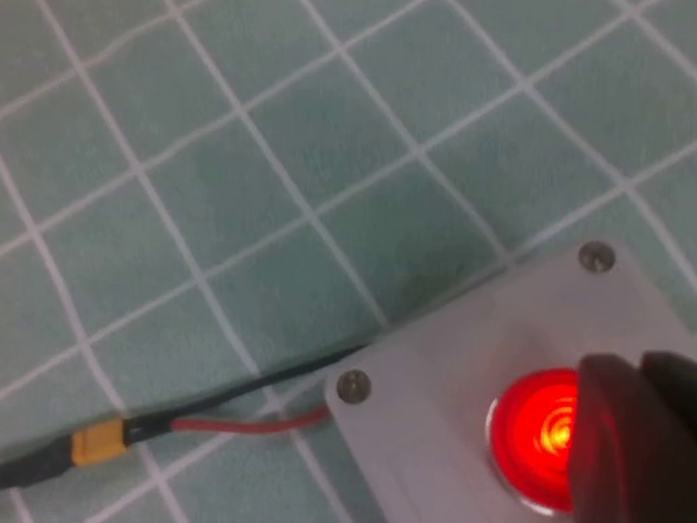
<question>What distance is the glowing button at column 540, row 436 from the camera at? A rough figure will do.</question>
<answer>approx. 6 inches</answer>
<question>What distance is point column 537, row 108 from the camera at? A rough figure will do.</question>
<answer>approx. 10 inches</answer>
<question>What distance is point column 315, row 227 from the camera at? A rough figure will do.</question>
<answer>approx. 10 inches</answer>
